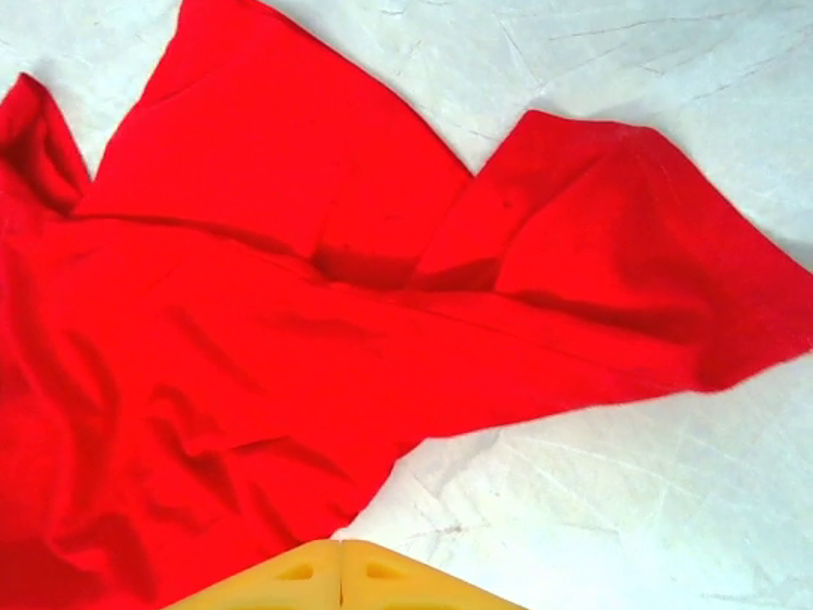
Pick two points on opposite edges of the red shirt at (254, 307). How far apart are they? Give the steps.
Real span ≈ 25.3 cm
Opposite edges: (151, 78), (351, 520)
Span in pixels = √((351 − 151)² + (520 − 78)²) = 485 px
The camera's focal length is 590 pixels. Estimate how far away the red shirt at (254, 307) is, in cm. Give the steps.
Depth = focal length × real span / span in pixels = 590 × 25.3 / 485 = 30.8 cm
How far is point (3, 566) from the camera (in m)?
0.35
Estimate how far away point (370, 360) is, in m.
0.26
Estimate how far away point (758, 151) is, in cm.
19.3
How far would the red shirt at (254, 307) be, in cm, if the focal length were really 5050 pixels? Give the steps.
Depth = focal length × real span / span in pixels = 5050 × 25.3 / 485 = 263.4 cm
